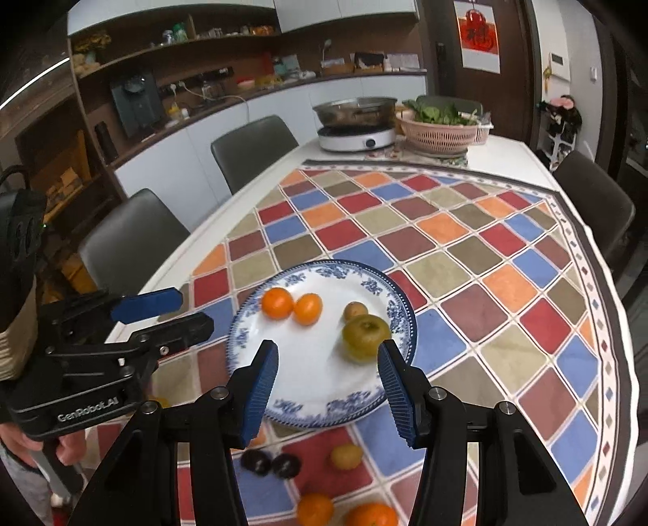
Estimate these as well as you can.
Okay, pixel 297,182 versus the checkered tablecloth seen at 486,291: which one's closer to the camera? The checkered tablecloth seen at 486,291.
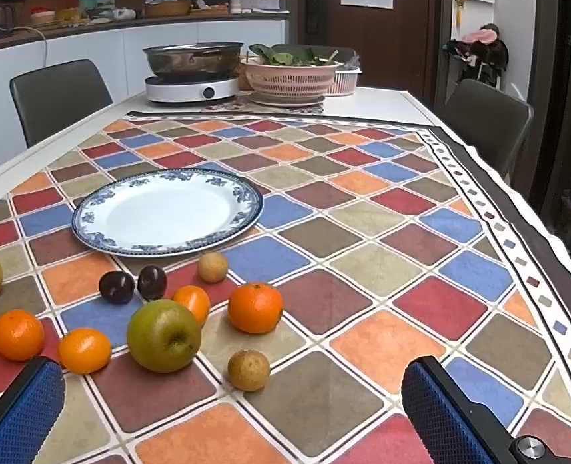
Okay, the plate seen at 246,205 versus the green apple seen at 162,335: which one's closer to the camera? The green apple.
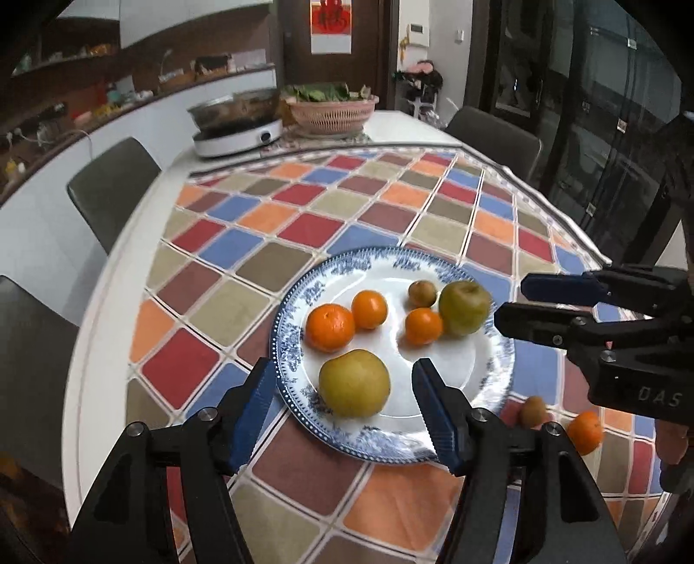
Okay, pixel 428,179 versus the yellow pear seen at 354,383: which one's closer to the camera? The yellow pear seen at 354,383.
